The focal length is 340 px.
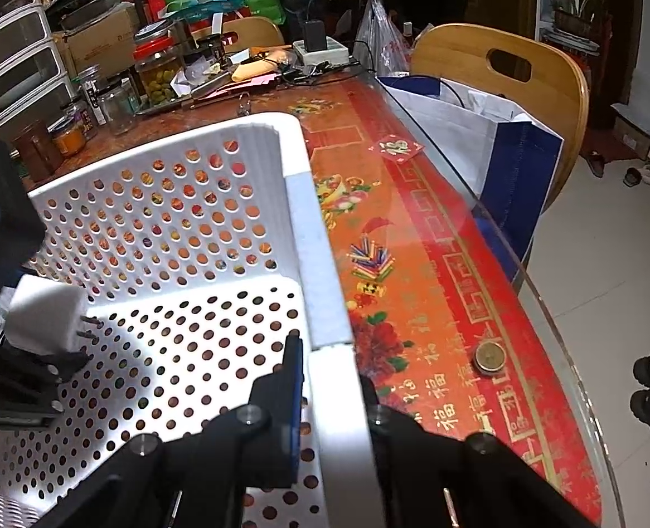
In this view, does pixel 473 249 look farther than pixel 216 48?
No

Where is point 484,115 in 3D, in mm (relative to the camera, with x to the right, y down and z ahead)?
(284, -260, 517)

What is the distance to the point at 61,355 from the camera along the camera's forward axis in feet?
0.531

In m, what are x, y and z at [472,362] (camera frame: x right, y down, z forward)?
(0.092, 0.062, 0.193)

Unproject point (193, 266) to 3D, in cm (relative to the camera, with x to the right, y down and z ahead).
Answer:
(-9.1, 0.2, 22.5)

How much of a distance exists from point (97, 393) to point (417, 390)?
210 mm

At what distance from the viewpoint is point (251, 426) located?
77mm

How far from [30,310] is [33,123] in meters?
0.596

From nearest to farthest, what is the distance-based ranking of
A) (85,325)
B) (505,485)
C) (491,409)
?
(505,485), (491,409), (85,325)

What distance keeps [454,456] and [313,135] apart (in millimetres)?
405

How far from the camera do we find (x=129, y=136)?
1.762ft

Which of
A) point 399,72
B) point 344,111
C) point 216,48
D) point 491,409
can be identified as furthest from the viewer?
point 399,72

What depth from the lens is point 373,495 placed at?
0.062 metres

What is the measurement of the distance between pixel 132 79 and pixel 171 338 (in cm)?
62.1

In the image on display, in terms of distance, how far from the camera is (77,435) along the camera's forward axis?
165 mm

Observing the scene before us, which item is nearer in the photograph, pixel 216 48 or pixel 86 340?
pixel 86 340

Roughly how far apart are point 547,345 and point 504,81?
0.503 metres

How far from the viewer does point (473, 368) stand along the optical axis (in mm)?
191

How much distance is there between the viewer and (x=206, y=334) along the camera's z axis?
21.5 centimetres

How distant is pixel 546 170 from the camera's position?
1.354 ft

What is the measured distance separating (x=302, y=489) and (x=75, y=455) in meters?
0.153

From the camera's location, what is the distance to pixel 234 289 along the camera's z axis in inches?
9.26
